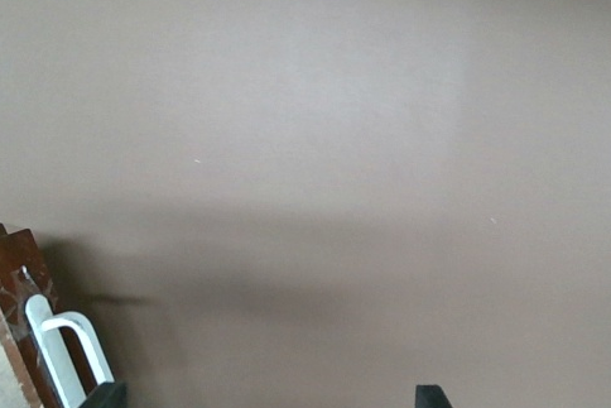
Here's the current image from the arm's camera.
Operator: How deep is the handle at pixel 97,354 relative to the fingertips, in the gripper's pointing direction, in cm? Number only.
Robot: 25.1
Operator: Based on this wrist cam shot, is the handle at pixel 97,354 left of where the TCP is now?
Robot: yes
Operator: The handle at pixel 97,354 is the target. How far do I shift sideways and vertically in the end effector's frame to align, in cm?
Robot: left by 16.8, down by 11.7
